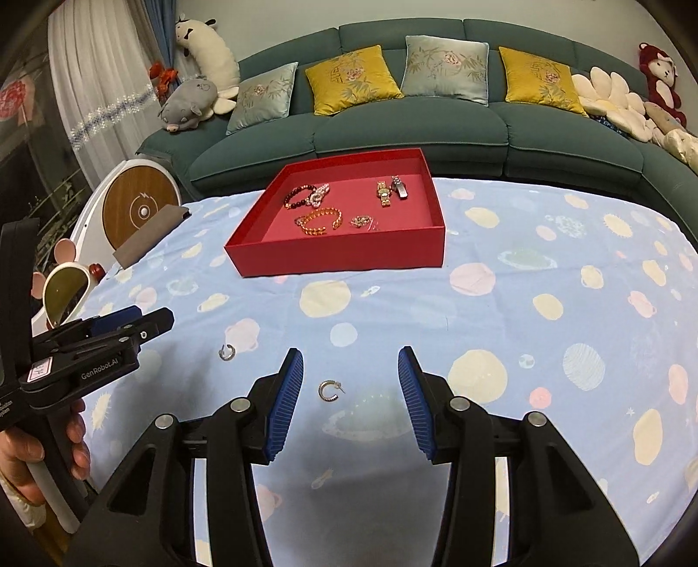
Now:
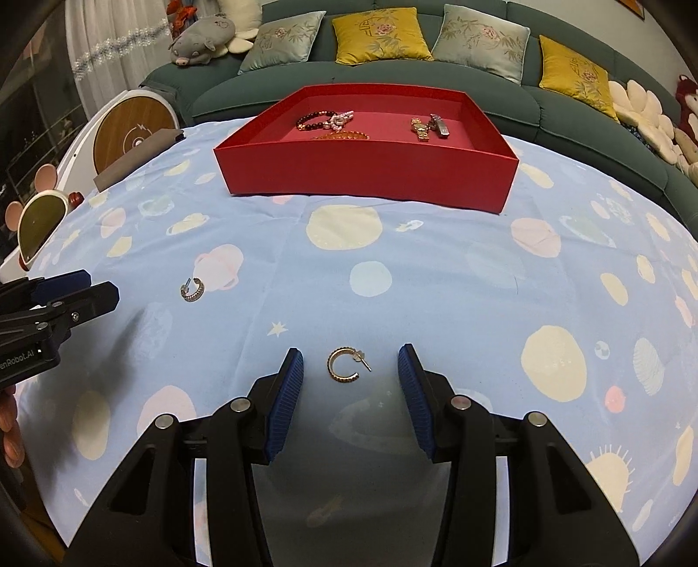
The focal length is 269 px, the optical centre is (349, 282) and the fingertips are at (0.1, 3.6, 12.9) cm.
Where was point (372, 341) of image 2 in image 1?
[345, 375]
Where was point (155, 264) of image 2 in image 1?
[194, 335]
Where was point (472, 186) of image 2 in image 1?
[416, 251]
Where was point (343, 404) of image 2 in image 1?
[330, 414]
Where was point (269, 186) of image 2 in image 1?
[270, 270]
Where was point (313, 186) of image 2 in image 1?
[301, 267]
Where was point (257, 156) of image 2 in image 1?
[257, 251]
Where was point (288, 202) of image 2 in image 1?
[285, 281]
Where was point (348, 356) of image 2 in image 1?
[331, 385]
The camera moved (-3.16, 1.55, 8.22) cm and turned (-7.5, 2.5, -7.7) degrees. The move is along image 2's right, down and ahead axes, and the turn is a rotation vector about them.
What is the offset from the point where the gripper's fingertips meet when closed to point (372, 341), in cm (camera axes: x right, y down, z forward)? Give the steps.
In image 1: (345, 375)
Lens distortion: small
With the camera's turn undone = (345, 375) rotated by (7.5, -2.5, 7.7) degrees = (324, 335)
Shift in x = 324 − 372 = -48 px
Pixels from centre = 324 − 349 = -25 px
Depth = (focal length × move right − pixels from centre × move ahead) / shift = (269 × (-3.16) − (-25) × 8.22) / (-48) = (-850.04 − (-205.5)) / (-48) = -644.54 / (-48) = 13.4 cm
Right of the camera = (x − centre x) × depth / focal length = (372 − 349) × 13.4 / 269 = 1.1 cm
Down from the camera = (y − centre y) × depth / focal length = (341 − 282) × 13.4 / 269 = 2.9 cm
From the fingertips = (right, down, depth) − fingertips = (1.1, 2.9, 13.4) − (0.1, 3.6, 12.9) = (1.0, -0.7, 0.5) cm
Between the fingers? maybe
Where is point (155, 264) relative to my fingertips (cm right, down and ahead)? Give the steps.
In image 1: (194, 335)
Lens distortion: too large to triangulate
Estimated depth ≈ 18.0 cm
Right of the camera ≈ -16.1 cm
Down from the camera ≈ -1.5 cm
From the fingertips = (right, down, depth) − fingertips = (-16.1, -1.5, 18.0) − (0.1, 3.6, 12.9) = (-16.2, -5.1, 5.1) cm
Between the fingers? no
